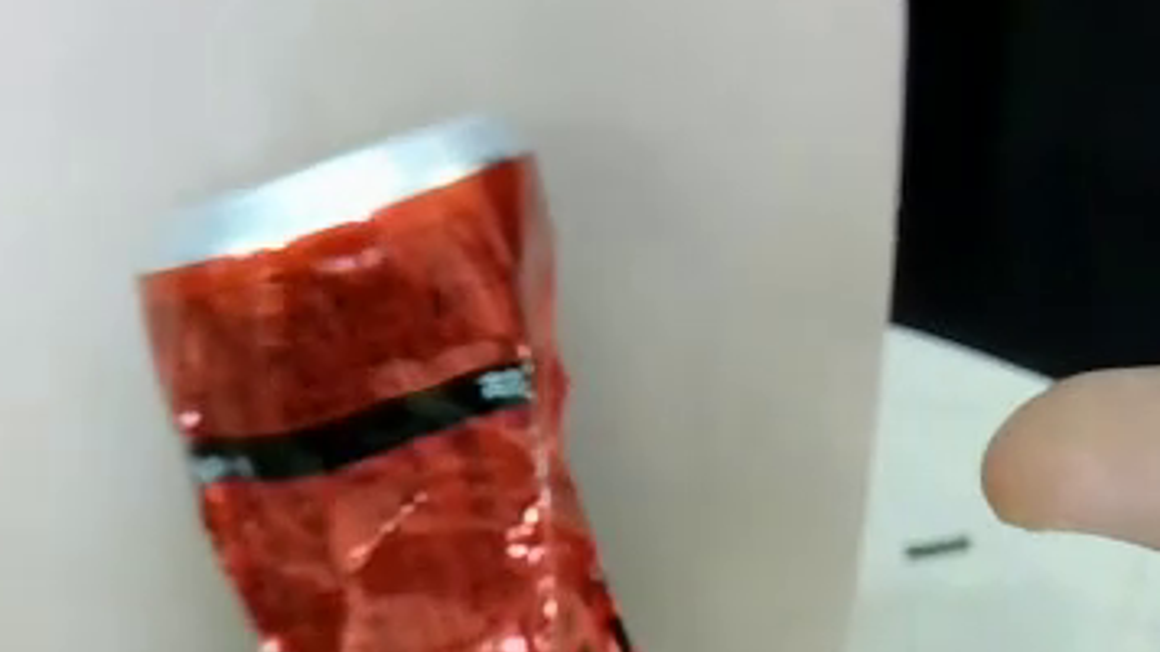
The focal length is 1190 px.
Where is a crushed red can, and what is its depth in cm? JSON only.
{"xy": [353, 317], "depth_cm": 12.3}
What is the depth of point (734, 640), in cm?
19.6
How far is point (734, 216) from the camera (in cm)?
18.2
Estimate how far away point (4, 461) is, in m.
0.169
